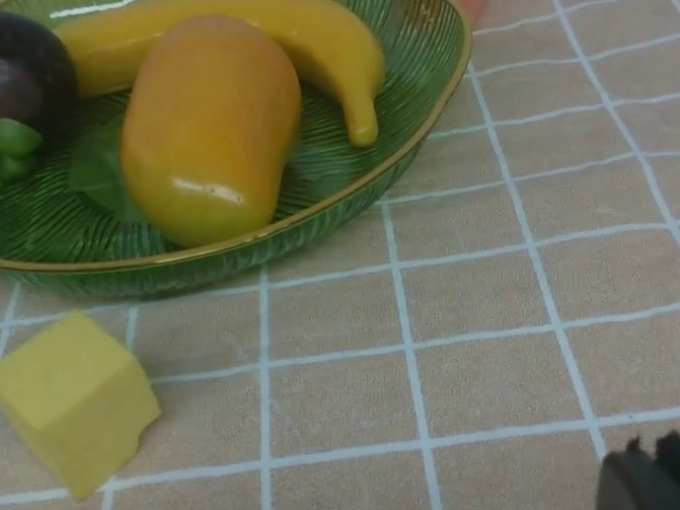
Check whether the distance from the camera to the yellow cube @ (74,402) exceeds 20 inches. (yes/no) no
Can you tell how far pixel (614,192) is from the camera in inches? roughly 13.5 inches
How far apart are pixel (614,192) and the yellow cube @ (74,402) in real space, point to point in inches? roughly 8.1 inches
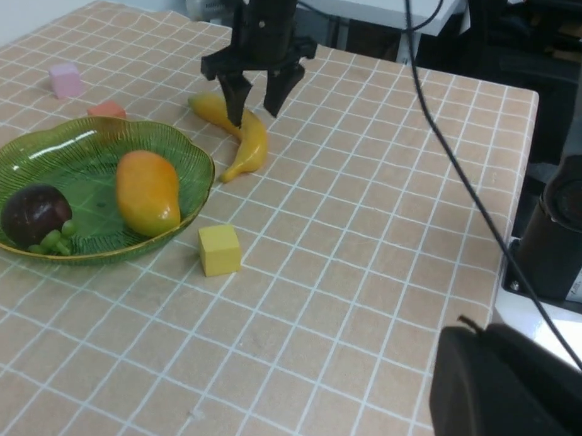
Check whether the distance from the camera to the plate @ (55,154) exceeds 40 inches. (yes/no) no
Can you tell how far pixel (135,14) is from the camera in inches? roughly 43.9 inches
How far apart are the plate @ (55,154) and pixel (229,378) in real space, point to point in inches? roughly 14.3 inches
